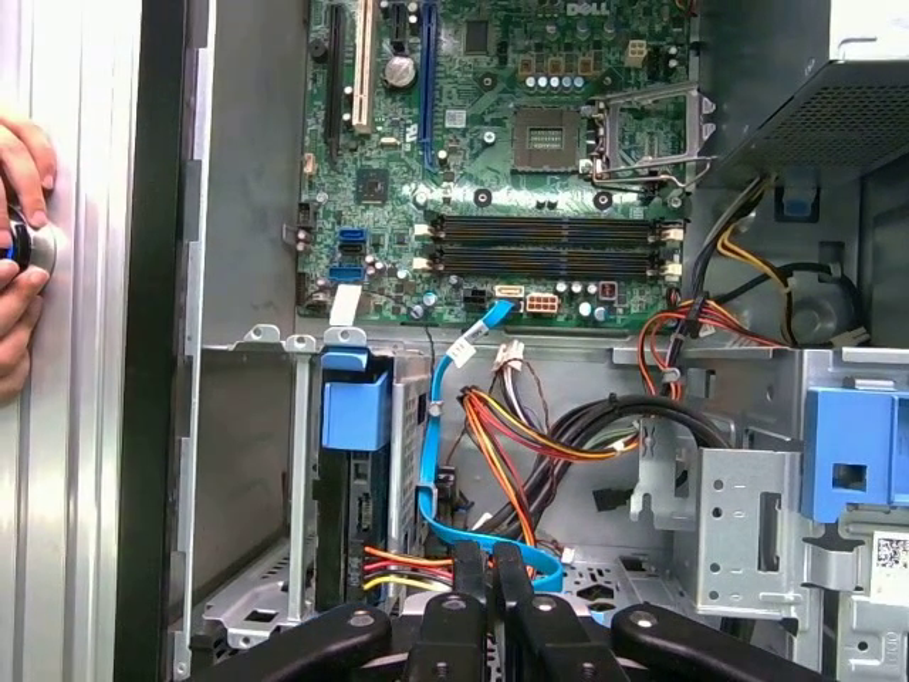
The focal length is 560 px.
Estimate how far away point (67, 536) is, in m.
0.402
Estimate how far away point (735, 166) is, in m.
0.314
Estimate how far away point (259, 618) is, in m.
0.234
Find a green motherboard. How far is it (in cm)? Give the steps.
Location: (465, 142)
Edges: (303, 156), (685, 167)
Apparent size = √((685 - 303)² + (167 - 156)²) = 382 px
Real size ≈ 23.8 cm
Depth = focal length × real size / apparent size = 560 × 23.8 / 382 = 34.9 cm
